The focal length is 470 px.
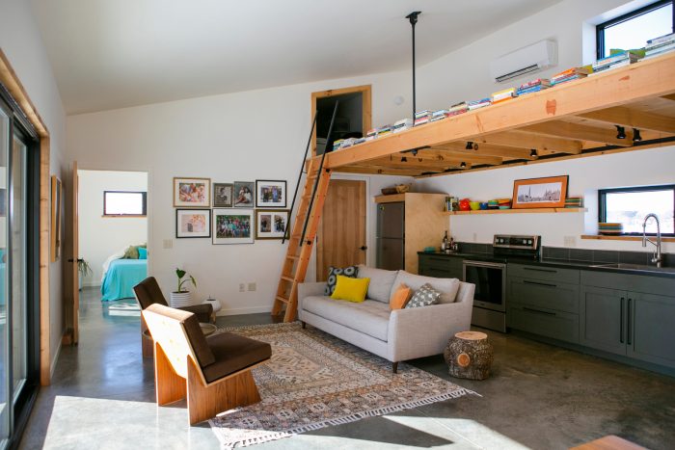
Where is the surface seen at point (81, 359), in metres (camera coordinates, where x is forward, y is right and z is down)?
(4.41, -2.42, 1.28)

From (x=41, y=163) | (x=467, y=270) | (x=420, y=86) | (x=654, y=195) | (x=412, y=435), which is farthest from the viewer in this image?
(x=420, y=86)

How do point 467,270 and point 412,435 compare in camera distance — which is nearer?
point 412,435

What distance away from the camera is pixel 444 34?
18.6 ft

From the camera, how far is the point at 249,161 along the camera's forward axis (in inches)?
257

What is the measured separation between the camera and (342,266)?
7.21 meters

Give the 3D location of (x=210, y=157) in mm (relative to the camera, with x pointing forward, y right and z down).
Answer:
(6320, -1721, -916)

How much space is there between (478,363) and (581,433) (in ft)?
3.31

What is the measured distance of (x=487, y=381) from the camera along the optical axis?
3828mm

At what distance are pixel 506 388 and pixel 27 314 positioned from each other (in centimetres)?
375

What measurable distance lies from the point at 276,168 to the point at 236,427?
4279 mm

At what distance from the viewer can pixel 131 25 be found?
3.20 metres

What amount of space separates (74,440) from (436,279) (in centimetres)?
318

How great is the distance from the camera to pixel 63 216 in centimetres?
547

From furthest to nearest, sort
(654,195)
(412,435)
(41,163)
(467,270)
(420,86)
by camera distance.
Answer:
(420,86)
(467,270)
(654,195)
(41,163)
(412,435)

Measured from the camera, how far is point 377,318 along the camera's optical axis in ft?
14.0

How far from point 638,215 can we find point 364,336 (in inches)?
119

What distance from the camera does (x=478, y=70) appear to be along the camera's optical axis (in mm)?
6148

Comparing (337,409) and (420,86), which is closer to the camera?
(337,409)

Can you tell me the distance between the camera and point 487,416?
313cm

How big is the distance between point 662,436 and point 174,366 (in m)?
3.16

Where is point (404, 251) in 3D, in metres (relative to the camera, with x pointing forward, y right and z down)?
(6.77, 0.97, 0.39)

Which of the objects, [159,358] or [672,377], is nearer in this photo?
[159,358]
